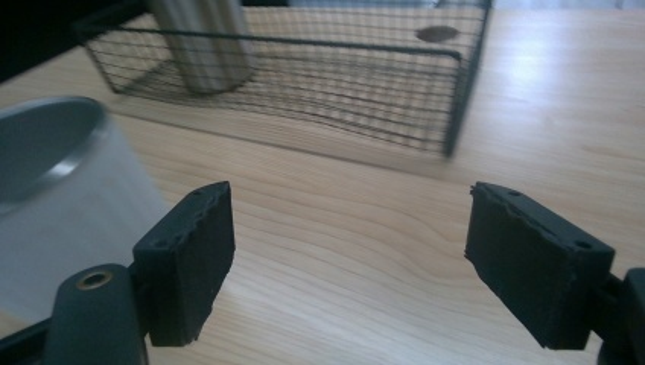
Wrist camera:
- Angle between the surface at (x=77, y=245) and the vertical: 0°
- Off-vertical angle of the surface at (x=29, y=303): 0°
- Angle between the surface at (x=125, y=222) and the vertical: 1°
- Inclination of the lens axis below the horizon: 45°
